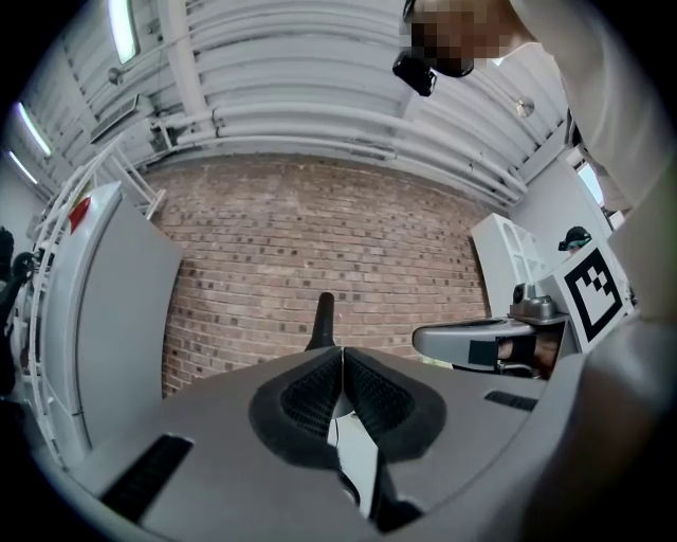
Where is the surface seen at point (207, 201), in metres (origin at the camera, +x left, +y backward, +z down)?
(0.934, -0.891, -0.490)

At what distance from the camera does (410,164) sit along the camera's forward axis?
132.2 centimetres

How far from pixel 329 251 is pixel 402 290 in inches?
19.49

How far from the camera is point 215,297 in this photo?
0.717 metres

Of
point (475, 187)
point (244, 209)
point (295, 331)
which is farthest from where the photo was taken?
point (475, 187)

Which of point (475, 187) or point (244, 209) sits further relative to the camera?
point (475, 187)

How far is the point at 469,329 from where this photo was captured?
3.93 inches

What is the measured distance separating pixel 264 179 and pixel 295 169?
25.4cm

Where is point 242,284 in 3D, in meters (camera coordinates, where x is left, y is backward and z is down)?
(0.513, -0.769, 0.072)

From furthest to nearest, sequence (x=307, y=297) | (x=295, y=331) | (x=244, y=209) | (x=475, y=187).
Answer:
(x=475, y=187) → (x=244, y=209) → (x=307, y=297) → (x=295, y=331)

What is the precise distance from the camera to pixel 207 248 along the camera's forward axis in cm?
79.1

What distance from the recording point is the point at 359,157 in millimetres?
1301

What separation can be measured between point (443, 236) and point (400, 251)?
495 millimetres

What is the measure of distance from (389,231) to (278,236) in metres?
0.727

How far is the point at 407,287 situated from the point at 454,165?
1.419m

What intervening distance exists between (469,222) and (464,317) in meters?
0.996

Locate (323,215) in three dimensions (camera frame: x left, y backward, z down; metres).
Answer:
(0.107, -1.004, -0.360)

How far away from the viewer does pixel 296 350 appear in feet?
2.338

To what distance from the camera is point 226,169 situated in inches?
40.03

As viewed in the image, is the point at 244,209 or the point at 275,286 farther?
the point at 244,209

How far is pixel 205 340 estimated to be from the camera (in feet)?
2.095

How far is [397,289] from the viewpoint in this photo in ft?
3.004

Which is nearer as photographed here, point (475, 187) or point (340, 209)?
point (340, 209)
